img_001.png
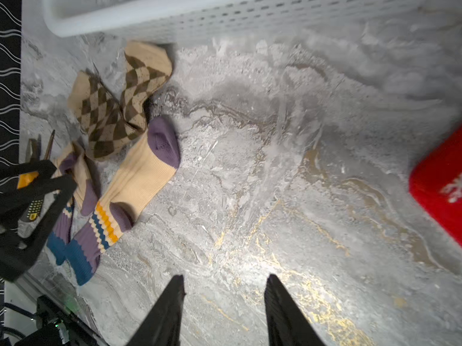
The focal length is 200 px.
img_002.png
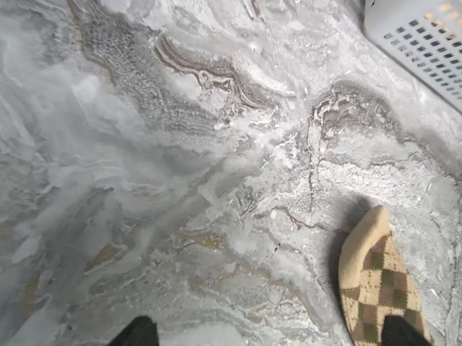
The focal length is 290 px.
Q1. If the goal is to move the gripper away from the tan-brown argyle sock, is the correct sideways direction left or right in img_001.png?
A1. Right.

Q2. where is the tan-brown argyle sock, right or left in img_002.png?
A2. Right.

